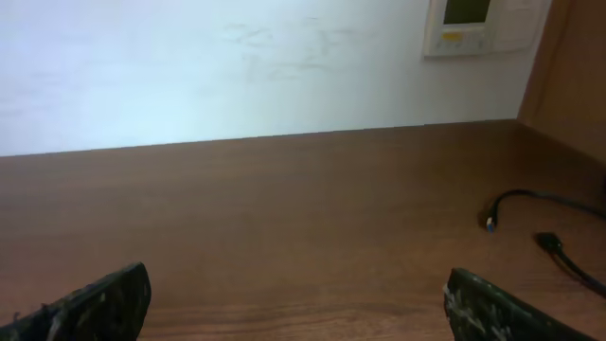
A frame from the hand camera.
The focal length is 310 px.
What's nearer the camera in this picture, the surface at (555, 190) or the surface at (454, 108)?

the surface at (555, 190)

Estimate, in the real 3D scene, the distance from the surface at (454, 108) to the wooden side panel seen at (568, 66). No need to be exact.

0.20 meters

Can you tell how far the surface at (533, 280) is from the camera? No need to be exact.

0.30 meters

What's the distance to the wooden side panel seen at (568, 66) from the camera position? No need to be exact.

0.56 meters

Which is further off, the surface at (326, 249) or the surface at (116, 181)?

the surface at (116, 181)

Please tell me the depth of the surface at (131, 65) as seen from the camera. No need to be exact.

0.54 meters

